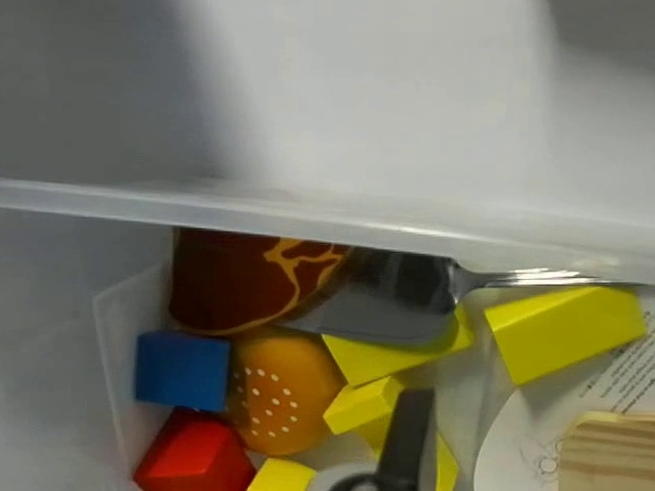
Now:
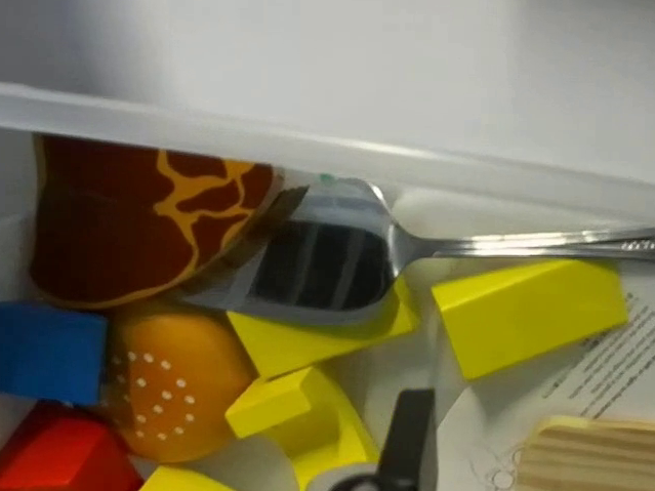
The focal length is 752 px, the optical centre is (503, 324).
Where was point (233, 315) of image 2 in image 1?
[326, 337]
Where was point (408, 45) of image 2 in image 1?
[461, 117]
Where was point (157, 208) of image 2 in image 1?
[266, 256]
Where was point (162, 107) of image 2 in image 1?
[265, 170]
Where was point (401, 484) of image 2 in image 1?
on the gripper
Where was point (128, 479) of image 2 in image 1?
[245, 468]
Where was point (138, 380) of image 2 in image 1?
[253, 390]
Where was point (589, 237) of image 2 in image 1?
[612, 267]
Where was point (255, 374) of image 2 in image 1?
[344, 383]
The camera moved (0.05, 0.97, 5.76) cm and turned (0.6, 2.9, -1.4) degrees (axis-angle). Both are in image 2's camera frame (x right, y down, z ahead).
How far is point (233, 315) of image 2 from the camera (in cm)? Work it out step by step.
Same point in image 1: (326, 337)
Lens distortion: small
With the camera's turn undone = (326, 337) rotated by (-0.6, -2.9, 1.4) degrees = (285, 340)
Shift in x = 285 − 233 = 52 px
Pixels from centre = 285 − 503 = -218 px
Depth = (focal length × move right − pixels from centre × move ahead) / shift = (752 × 0.05 − (-218) × 5.76) / 52 = (37.6 − (-1255.68)) / 52 = 1293.28 / 52 = 24.9 cm
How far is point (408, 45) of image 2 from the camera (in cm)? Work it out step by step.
Same point in image 1: (461, 117)
Lens distortion: small
With the camera's turn undone = (461, 117) rotated by (-0.6, -2.9, 1.4) degrees = (428, 123)
Shift in y = 123 − 45 = 78 px
Pixels from centre = 123 − 324 = -201 px
Depth = (focal length × move down − pixels from centre × move ahead) / shift = (752 × 0.97 − (-201) × 5.76) / 78 = (729.44 − (-1157.76)) / 78 = 1887.2 / 78 = 24.2 cm
